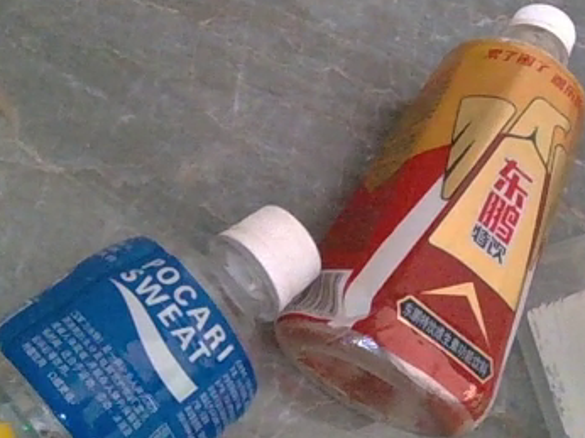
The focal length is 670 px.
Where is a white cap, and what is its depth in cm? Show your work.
Pixel: (540, 16)
Edges: (521, 8), (575, 37)
Size in pixels = √((575 − 521)² + (37 − 8)²) = 61 px
Actual size ≈ 2.6 cm
Distance = focal length × actual size / size in pixels = 670 × 2.6 / 61 = 28.6 cm
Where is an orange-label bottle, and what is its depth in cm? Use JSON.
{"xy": [404, 325], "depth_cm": 19.3}
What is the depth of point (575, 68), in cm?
35.1
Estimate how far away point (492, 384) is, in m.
0.20
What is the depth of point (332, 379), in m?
0.23
